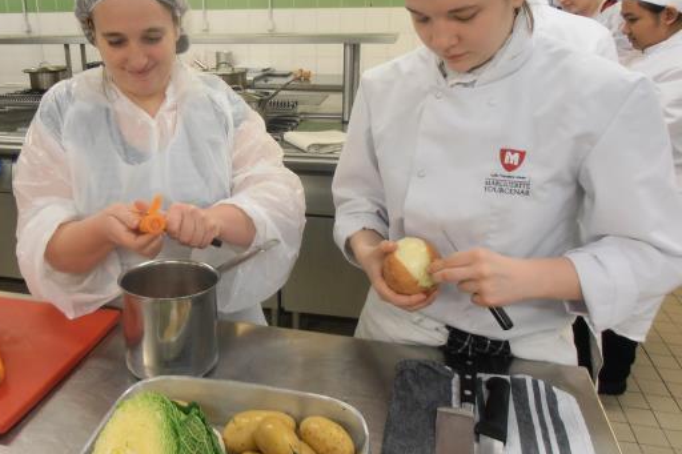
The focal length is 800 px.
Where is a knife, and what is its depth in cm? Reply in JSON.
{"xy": [493, 309], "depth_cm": 118.1}
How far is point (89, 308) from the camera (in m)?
1.476
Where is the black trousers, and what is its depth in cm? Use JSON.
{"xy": [610, 356], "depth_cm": 249.9}
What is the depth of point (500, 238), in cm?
130.8
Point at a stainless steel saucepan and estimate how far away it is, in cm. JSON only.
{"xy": [173, 314], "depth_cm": 117.5}
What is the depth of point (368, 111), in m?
1.459
